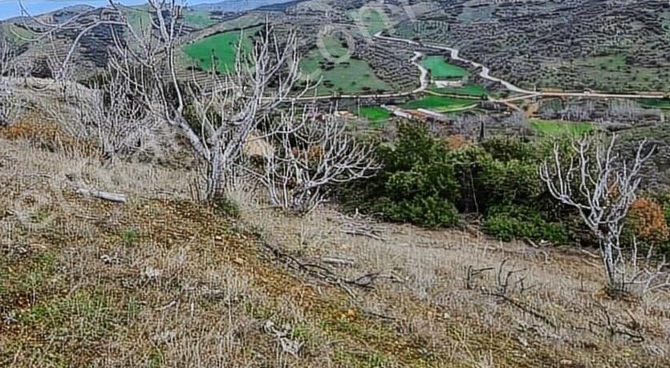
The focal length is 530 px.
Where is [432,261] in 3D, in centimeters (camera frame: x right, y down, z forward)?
(124, 102, 789)

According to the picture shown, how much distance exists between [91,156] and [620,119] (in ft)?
95.5

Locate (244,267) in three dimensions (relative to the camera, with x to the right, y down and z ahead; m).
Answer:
(-0.89, 0.78, 5.09)

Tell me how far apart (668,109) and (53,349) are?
35.9 meters

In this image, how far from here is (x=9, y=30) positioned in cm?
2459

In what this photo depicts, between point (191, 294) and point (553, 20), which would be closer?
point (191, 294)

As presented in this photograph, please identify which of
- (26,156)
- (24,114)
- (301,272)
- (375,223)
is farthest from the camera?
(24,114)

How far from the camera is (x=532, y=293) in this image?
7.24 metres

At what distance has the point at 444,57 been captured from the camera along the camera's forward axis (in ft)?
161

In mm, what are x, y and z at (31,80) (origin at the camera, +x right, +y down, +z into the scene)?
(-12354, -4158, 19506)

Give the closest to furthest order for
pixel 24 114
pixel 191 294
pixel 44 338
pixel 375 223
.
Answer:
pixel 44 338
pixel 191 294
pixel 375 223
pixel 24 114

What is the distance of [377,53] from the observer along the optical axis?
49.0 m

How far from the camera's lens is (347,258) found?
6643 millimetres

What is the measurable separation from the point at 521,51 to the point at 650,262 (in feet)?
126

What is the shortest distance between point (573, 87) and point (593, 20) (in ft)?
50.0

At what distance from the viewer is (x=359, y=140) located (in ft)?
56.0

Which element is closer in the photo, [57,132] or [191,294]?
[191,294]

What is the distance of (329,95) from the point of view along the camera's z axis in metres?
34.1

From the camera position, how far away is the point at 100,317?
3.38 metres

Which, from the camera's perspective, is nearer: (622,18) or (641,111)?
(641,111)

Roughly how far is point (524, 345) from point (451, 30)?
57925 millimetres

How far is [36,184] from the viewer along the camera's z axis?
596 centimetres

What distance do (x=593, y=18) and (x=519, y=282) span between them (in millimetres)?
49924
